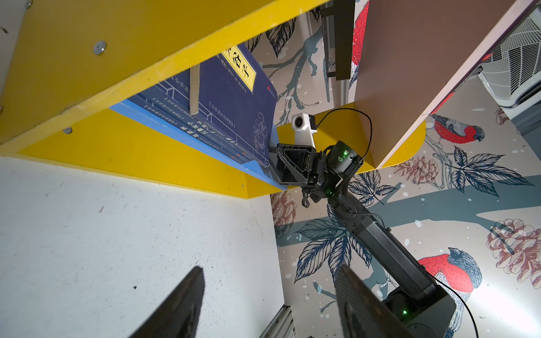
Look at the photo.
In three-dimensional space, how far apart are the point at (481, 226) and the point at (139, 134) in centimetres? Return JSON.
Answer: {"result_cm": 99.4}
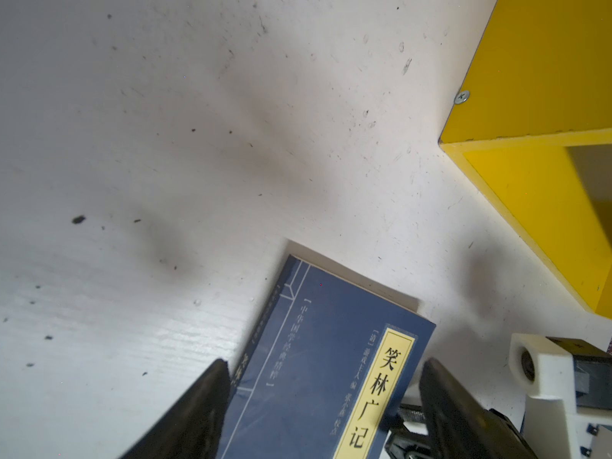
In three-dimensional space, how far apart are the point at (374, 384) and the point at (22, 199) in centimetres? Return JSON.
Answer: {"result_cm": 20.5}
